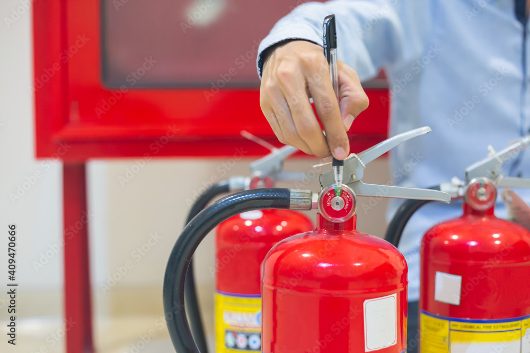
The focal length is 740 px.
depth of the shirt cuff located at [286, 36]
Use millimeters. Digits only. 686
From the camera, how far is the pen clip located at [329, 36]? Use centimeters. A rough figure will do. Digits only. 60
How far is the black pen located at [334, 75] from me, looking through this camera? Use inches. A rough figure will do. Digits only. 24
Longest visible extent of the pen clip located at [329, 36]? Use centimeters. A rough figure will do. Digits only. 4
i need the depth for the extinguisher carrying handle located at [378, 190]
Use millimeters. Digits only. 651
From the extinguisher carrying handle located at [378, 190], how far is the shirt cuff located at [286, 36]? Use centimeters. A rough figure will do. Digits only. 17
